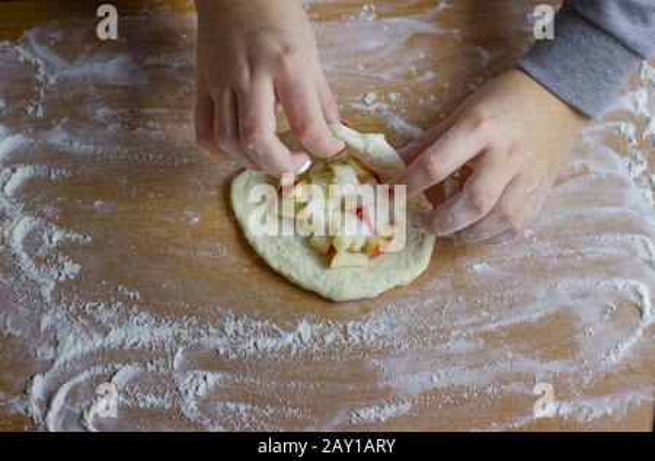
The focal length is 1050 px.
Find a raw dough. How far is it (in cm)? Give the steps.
Location: (312, 261)
Edge pixels: (236, 215), (431, 252)
Apparent span = √((431 − 236)² + (252 − 215)²) = 198 px
Actual span ≈ 13.6 cm
Depth = focal length × actual span ÷ apparent span = 1050 × 13.6 ÷ 198 = 72.1 cm
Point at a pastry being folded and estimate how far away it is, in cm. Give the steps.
Location: (342, 237)
Edge pixels: (232, 198), (433, 245)
Apparent span = √((433 − 232)² + (245 − 198)²) = 206 px
Actual span ≈ 14.2 cm
Depth = focal length × actual span ÷ apparent span = 1050 × 14.2 ÷ 206 = 72.4 cm
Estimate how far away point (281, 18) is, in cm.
67.7
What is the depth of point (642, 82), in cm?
79.6
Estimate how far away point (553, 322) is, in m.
0.73
